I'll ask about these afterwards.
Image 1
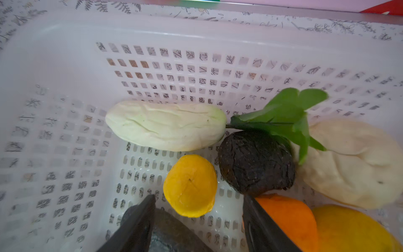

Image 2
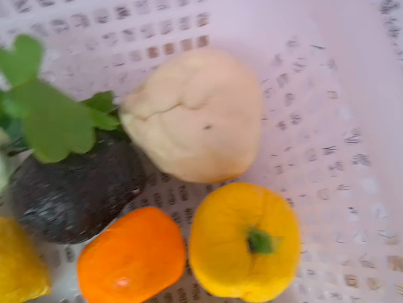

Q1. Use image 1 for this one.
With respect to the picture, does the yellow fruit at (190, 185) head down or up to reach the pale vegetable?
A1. up

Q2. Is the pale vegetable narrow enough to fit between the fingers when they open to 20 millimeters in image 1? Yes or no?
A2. no

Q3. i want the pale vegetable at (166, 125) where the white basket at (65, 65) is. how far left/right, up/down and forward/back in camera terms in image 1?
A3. 72 millimeters to the left, 45 millimeters up and 31 millimeters back

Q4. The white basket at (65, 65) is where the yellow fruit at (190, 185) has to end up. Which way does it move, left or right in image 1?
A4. left

